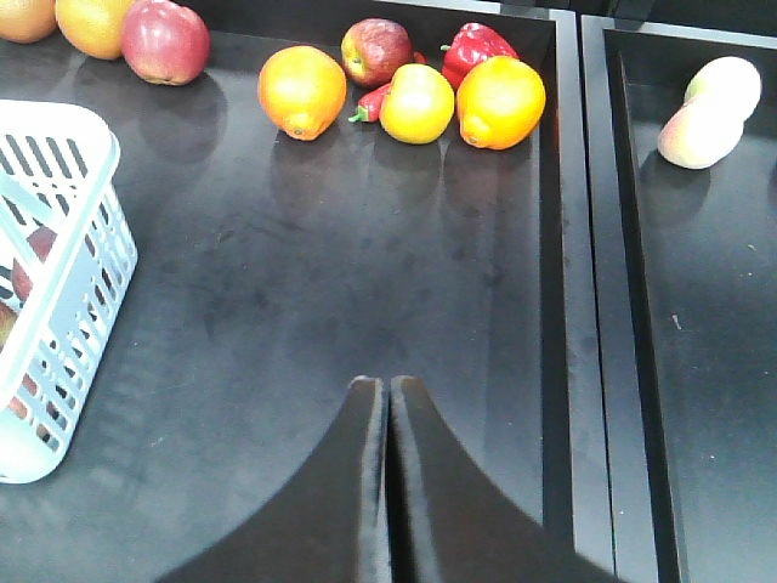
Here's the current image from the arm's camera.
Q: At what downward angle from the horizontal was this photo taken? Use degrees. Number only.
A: 56
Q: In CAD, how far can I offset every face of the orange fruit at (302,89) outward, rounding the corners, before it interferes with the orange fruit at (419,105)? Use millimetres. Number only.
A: 40
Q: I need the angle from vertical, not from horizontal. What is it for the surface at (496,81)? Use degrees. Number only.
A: 64
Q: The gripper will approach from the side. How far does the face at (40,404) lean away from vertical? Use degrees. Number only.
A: 5
